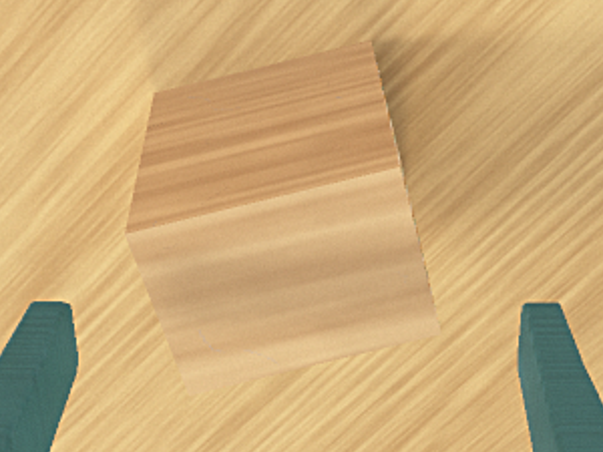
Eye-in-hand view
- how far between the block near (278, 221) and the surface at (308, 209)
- Roughly 0.6 cm in a straight line.
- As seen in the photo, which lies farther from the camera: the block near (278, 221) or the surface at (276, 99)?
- That's the surface at (276, 99).
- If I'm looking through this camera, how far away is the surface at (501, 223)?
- 25.7 cm.
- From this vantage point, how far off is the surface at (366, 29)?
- It's 23.1 cm away.
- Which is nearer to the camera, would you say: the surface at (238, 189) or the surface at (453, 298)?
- The surface at (238, 189), it seems.
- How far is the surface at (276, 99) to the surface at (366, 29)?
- Somewhere around 2.8 cm.
